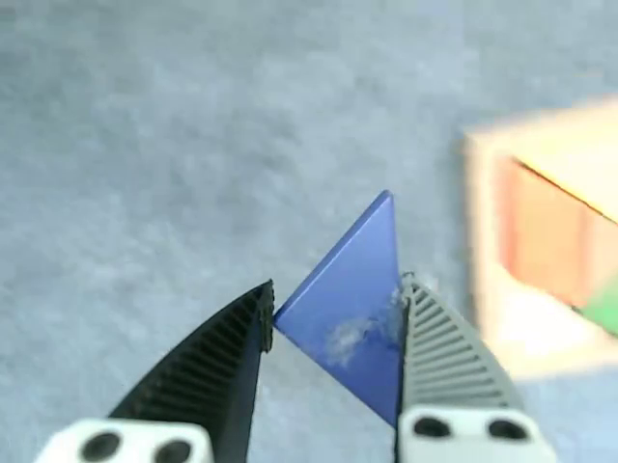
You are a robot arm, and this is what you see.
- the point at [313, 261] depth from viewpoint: 173 millimeters
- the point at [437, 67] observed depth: 135 millimeters
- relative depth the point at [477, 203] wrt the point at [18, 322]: -32 millimeters
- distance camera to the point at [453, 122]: 144 millimeters
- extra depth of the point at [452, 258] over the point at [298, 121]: 30 millimeters
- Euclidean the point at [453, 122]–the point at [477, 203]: 29 millimeters
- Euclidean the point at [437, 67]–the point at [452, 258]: 74 millimeters
